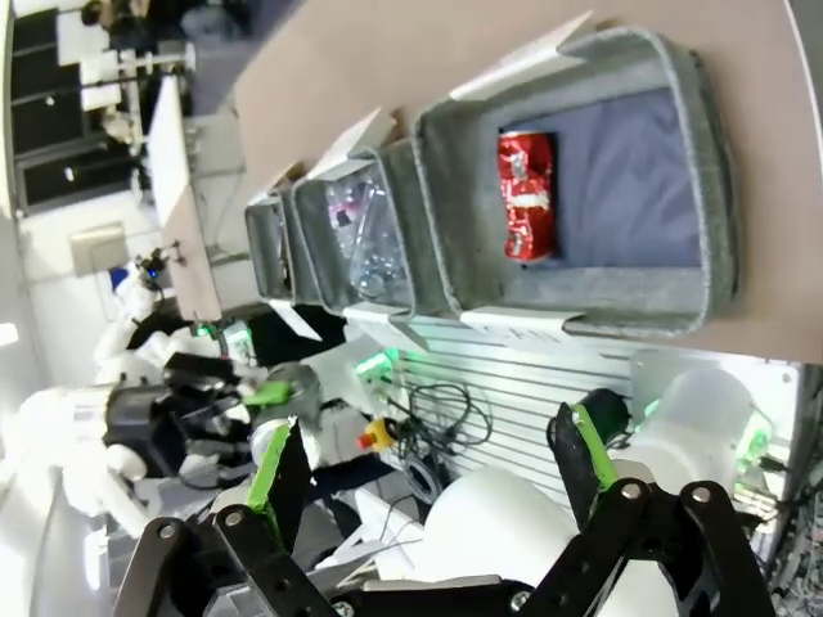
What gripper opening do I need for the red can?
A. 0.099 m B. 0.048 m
B
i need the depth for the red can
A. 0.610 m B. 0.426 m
B
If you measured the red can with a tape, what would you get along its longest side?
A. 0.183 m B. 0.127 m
B
